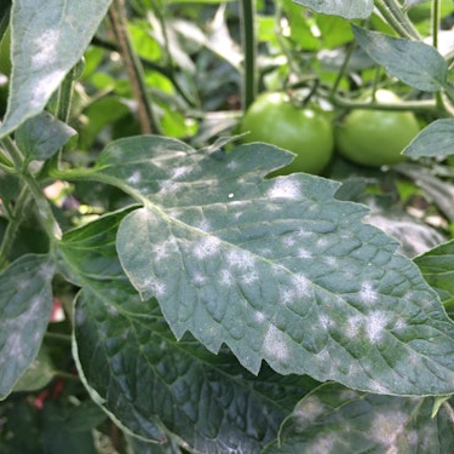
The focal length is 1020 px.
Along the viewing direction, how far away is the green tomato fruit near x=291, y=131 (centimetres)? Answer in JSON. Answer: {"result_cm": 49.3}
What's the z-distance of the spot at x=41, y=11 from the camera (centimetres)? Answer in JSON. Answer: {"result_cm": 28.8}
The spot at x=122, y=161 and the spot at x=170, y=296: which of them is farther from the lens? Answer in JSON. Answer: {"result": "spot at x=122, y=161"}
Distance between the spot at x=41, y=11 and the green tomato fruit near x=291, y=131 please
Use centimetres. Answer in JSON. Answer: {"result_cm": 22.0}
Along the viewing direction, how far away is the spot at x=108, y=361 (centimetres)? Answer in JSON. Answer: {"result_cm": 36.2}
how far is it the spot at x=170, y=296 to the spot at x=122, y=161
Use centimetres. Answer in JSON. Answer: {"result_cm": 6.9}
